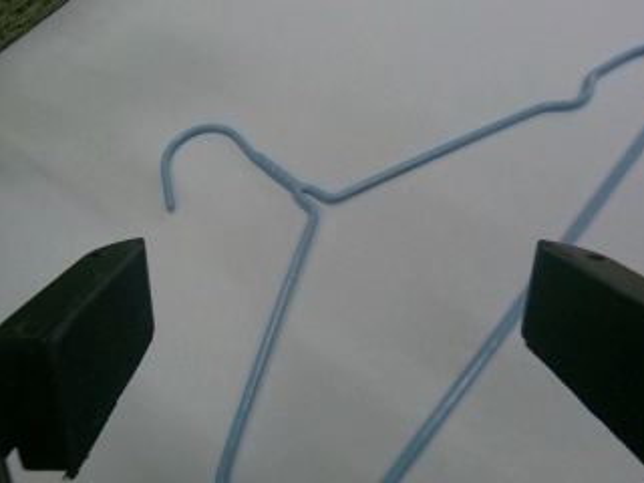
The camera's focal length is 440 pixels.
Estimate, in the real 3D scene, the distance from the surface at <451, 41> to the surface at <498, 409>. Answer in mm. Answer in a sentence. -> Measured in 3D, the distance from the surface at <451, 41> to the surface at <498, 409> is 214 mm.
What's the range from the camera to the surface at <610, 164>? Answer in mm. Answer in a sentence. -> The camera is separated from the surface at <610, 164> by 225 mm.
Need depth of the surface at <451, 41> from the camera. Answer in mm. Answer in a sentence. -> The camera's distance to the surface at <451, 41> comes out to 274 mm.
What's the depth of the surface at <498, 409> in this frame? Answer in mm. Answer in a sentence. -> Looking through the camera, the surface at <498, 409> is about 178 mm away.
